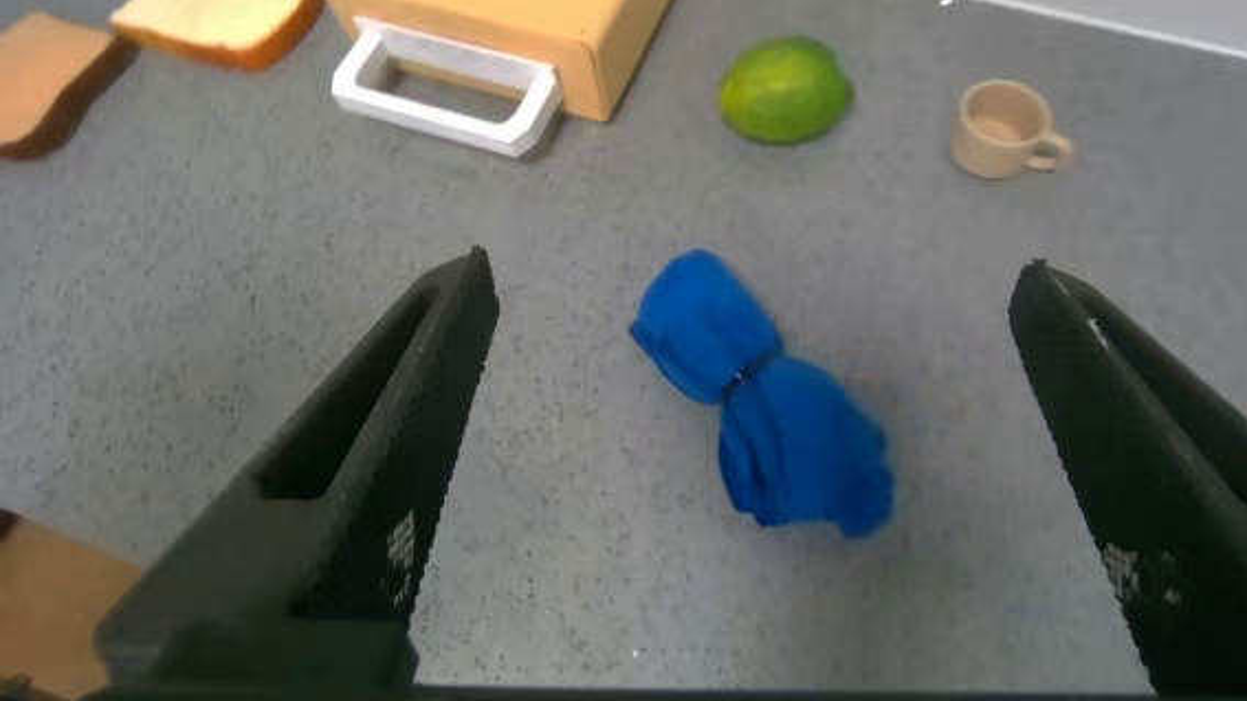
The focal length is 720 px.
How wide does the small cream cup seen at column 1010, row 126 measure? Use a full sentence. The span of the small cream cup seen at column 1010, row 126 from edge to edge is 6.1cm.
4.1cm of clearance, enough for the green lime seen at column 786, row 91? Nope
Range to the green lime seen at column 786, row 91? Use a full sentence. The camera is separated from the green lime seen at column 786, row 91 by 44.2cm.
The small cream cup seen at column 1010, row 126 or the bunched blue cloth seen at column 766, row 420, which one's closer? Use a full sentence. From the camera's viewpoint, the closer of the bunched blue cloth seen at column 766, row 420 and the small cream cup seen at column 1010, row 126 is the bunched blue cloth.
